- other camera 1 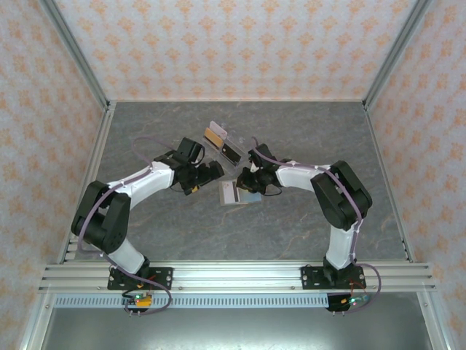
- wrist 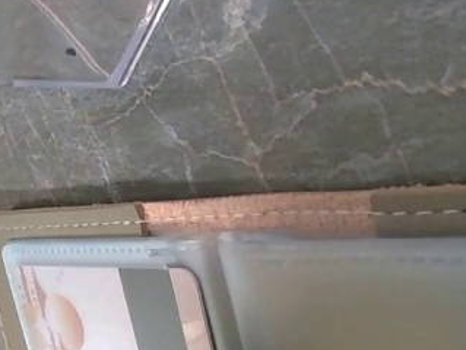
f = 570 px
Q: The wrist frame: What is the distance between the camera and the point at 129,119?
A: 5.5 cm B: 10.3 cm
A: B
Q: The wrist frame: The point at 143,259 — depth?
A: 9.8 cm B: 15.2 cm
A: A
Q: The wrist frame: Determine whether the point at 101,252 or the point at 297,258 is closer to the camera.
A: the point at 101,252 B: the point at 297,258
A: B
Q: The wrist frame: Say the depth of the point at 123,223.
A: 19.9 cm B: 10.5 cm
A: B
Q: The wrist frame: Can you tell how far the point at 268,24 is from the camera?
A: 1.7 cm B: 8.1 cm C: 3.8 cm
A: B
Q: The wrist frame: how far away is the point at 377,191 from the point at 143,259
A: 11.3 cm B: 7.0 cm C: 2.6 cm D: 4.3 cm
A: D
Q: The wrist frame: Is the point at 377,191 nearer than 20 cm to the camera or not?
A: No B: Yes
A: B
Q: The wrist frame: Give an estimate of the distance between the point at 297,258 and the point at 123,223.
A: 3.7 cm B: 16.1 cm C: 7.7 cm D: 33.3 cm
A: A
